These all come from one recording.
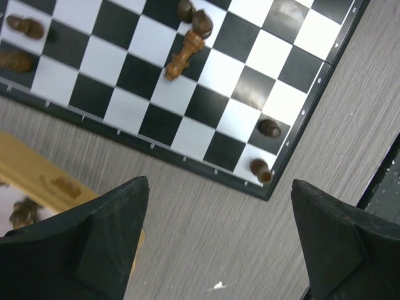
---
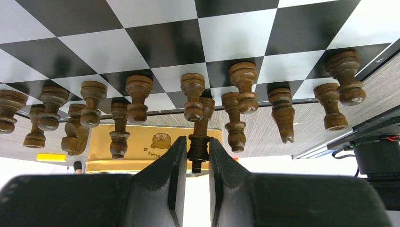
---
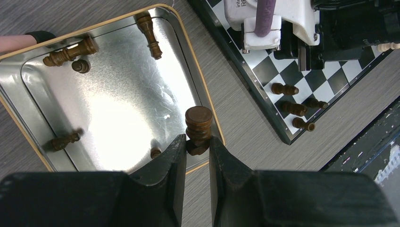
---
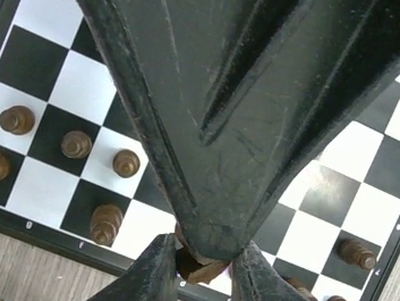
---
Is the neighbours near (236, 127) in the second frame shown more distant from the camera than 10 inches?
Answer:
No.
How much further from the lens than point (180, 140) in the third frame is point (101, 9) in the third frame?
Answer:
Around 4.3 inches deeper.
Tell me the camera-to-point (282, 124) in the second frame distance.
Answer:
The camera is 5.5 inches from point (282, 124) in the second frame.
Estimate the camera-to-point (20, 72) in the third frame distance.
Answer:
Approximately 8.9 inches.
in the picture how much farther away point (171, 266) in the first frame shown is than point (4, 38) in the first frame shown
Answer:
by 2.7 inches
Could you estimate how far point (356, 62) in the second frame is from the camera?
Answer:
I'd say 4.2 inches.
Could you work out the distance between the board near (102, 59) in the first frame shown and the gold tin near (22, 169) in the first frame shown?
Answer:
Best guess: 4.5 inches.
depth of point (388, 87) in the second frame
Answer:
The depth is 7.5 inches.
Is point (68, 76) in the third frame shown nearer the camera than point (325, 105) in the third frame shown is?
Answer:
Yes.
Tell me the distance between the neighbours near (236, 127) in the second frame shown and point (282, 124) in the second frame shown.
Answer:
Close to 1.2 inches.
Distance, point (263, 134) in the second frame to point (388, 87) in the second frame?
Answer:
Around 7.2 inches, point to point.
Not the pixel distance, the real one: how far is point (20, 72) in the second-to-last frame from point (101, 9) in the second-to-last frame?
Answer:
4.5 inches
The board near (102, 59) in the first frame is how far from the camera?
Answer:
The depth is 9.2 inches.
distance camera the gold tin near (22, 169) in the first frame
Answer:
9.3 inches.
